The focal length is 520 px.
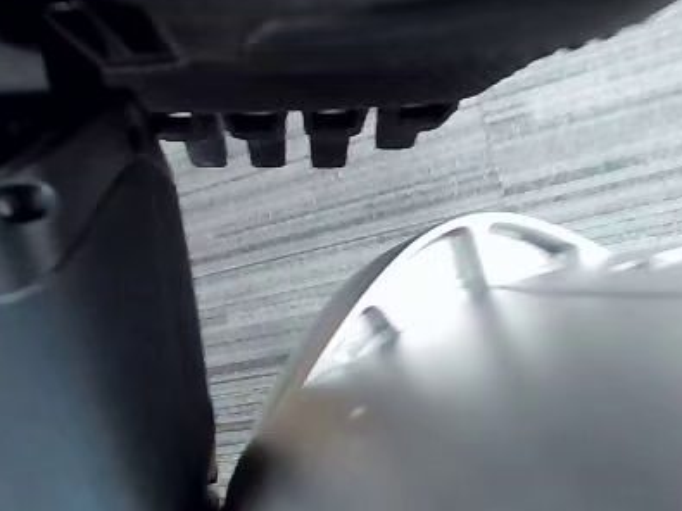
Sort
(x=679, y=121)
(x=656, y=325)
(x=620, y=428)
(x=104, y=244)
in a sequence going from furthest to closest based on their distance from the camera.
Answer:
(x=679, y=121)
(x=656, y=325)
(x=620, y=428)
(x=104, y=244)

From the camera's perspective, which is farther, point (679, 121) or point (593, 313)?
point (679, 121)

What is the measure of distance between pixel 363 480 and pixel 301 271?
22.34 inches

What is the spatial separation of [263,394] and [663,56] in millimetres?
574

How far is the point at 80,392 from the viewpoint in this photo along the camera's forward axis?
5.1 centimetres

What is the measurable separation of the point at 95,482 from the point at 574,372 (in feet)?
0.248

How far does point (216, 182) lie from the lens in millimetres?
687

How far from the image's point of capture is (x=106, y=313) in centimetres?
5.2

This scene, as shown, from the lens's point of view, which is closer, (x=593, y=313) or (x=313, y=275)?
(x=593, y=313)

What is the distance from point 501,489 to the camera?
0.074m

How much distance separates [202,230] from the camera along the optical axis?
0.683m

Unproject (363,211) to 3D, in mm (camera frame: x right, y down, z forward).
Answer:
(26, -54, 637)

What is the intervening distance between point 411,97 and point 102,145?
0.046 metres

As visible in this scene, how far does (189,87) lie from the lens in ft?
0.210

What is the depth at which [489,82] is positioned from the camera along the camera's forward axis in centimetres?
7.8

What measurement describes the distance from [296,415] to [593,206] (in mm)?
560

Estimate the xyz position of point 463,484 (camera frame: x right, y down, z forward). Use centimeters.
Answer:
(1.7, 3.2, 7.6)

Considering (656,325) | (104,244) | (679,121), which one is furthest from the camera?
(679,121)

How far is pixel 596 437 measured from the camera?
0.261 feet

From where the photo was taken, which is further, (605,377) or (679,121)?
(679,121)

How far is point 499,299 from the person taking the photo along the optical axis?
0.384 feet

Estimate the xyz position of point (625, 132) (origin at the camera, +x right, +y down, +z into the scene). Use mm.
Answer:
(294, -129, 583)
